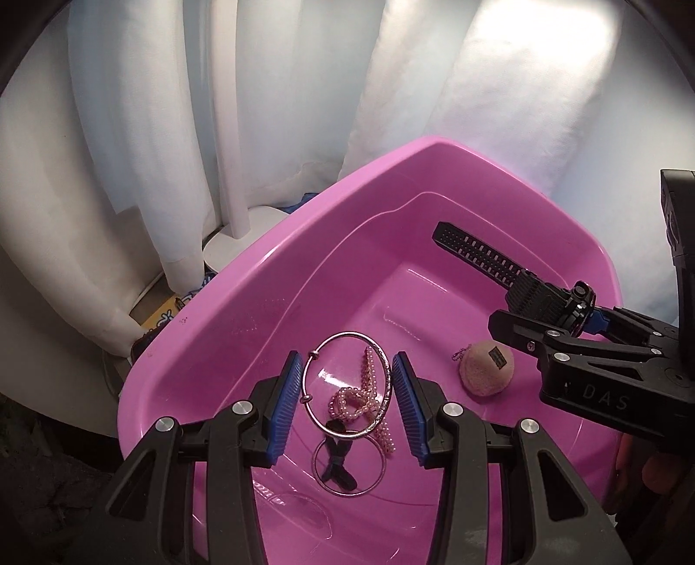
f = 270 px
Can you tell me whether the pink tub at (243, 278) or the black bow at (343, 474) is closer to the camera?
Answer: the pink tub
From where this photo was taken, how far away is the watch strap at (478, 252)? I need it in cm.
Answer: roughly 18.0 centimeters
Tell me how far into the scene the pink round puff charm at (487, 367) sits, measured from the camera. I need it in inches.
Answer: roughly 10.0 inches
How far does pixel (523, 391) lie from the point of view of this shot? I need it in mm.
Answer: roughly 227 millimeters
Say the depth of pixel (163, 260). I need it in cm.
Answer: roughly 24.6 centimeters
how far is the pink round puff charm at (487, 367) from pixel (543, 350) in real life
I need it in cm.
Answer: roughly 17.9 centimeters
